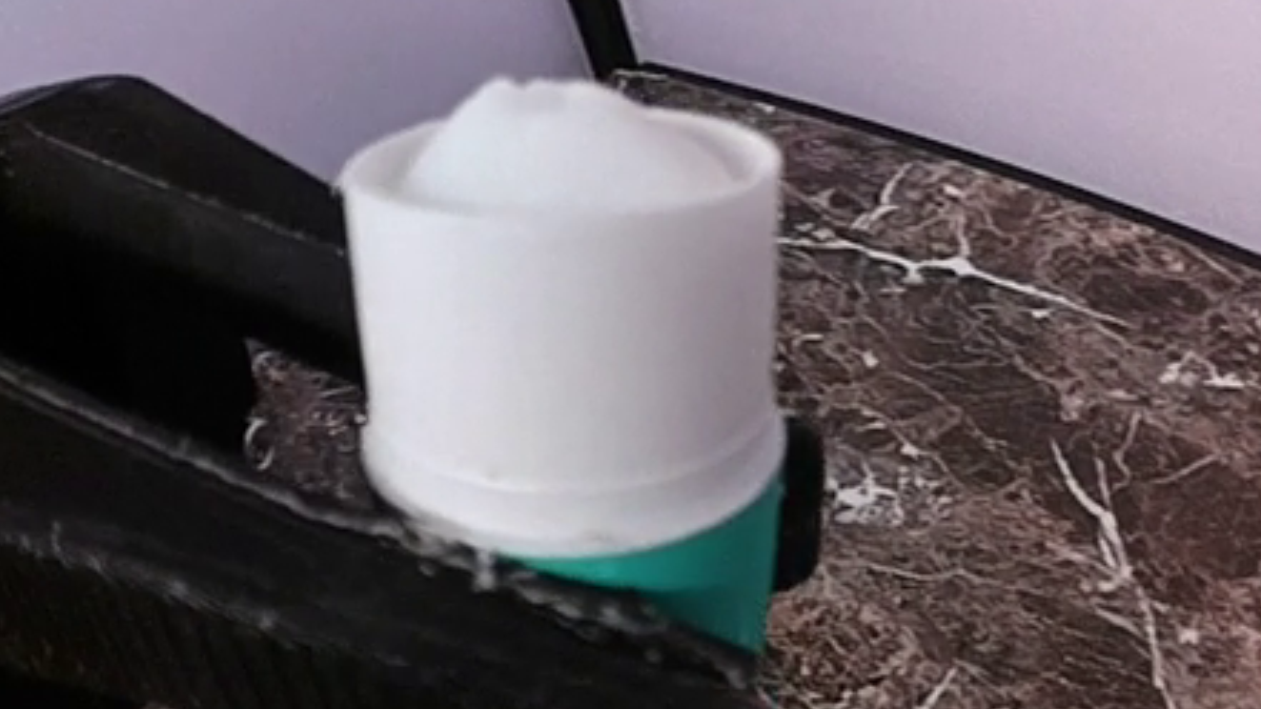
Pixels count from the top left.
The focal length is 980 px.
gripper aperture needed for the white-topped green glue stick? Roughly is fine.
22 mm
